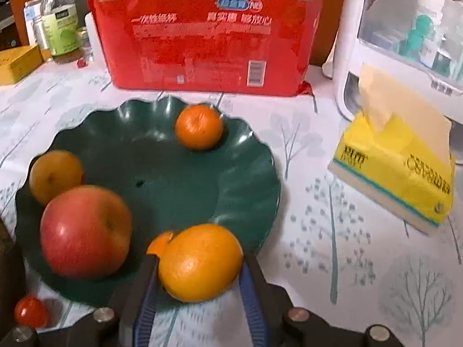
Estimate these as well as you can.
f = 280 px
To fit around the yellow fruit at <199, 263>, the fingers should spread four centimetres.
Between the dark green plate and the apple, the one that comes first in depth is the apple.
